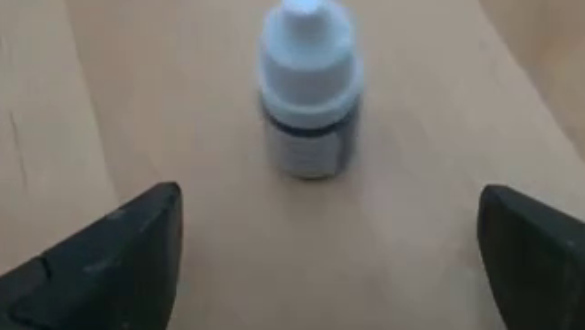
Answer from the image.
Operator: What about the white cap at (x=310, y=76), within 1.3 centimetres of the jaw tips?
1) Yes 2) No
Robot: 2
